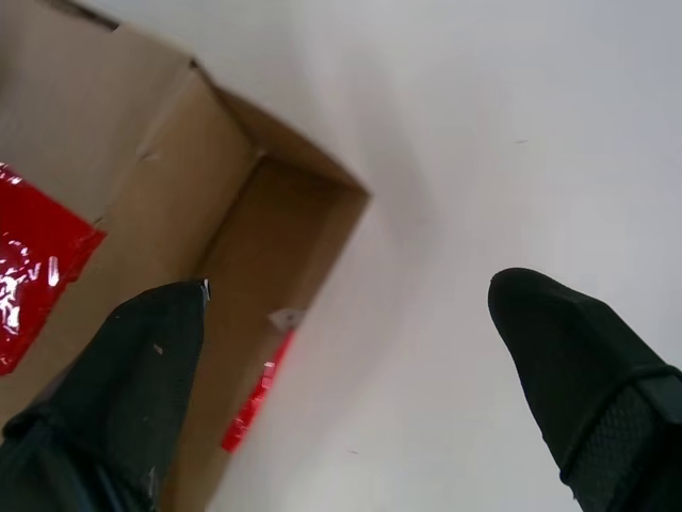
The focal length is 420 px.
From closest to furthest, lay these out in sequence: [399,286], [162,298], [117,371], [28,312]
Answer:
[117,371] → [162,298] → [28,312] → [399,286]

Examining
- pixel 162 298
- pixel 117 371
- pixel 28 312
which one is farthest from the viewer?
pixel 28 312

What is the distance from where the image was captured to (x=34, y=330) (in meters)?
0.10

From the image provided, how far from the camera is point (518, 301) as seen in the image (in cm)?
8.5

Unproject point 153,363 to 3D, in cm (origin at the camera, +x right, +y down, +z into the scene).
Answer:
(-2.9, 1.7, 6.7)

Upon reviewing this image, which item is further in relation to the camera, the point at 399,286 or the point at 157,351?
the point at 399,286

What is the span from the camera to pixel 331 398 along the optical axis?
0.15m

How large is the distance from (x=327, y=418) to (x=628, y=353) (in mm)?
111

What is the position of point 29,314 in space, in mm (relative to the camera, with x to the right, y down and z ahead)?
(-75, 15, 104)

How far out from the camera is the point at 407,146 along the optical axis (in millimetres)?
174

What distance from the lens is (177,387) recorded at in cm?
7.8

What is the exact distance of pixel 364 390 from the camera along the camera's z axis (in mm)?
152

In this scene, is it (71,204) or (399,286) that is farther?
(399,286)

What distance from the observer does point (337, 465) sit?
0.15 metres

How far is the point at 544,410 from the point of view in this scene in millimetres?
76

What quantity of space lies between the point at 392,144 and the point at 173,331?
12.9 centimetres

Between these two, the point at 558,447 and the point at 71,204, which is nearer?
the point at 558,447

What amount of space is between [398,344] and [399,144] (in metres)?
0.08

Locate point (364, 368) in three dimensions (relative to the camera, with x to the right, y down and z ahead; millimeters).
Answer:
(12, 42, 154)

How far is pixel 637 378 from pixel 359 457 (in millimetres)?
111

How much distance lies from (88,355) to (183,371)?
0.02 metres

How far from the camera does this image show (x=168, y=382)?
73 mm

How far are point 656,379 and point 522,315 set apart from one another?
0.03 meters
